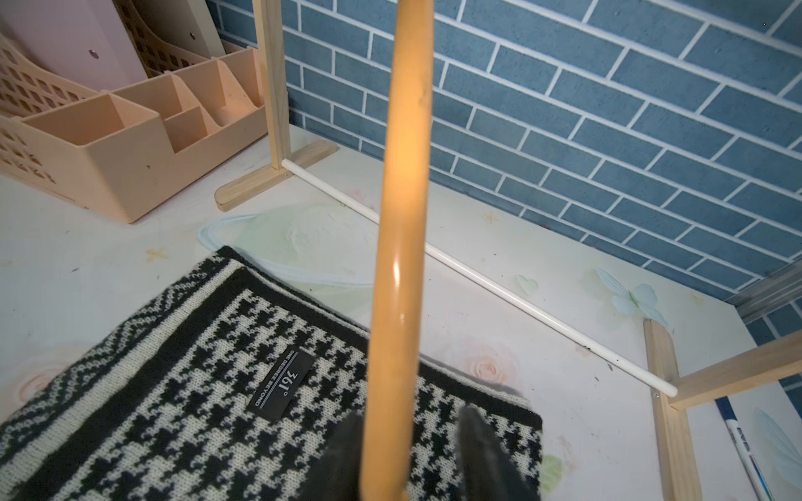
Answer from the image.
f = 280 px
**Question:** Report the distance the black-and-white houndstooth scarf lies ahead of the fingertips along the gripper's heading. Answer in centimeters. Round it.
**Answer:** 7 centimeters

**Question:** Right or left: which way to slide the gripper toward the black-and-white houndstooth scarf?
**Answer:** left

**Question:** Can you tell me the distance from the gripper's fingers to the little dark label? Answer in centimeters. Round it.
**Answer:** 18 centimeters

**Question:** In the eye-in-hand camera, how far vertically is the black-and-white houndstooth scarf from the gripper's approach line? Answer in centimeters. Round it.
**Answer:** down 10 centimeters

